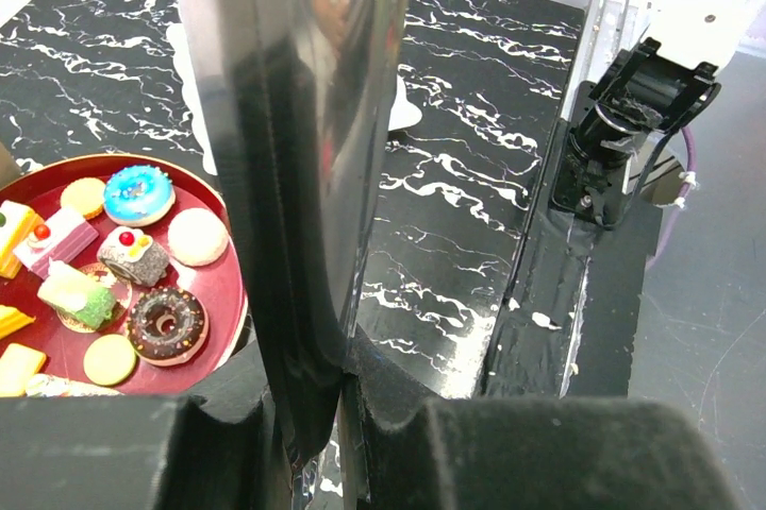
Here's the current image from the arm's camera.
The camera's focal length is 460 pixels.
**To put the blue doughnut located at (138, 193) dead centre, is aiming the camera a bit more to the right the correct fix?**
no

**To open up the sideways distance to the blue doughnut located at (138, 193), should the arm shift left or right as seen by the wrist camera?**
right

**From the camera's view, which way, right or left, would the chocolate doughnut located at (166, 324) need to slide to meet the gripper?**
right

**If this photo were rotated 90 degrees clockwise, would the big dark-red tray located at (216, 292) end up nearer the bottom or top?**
top

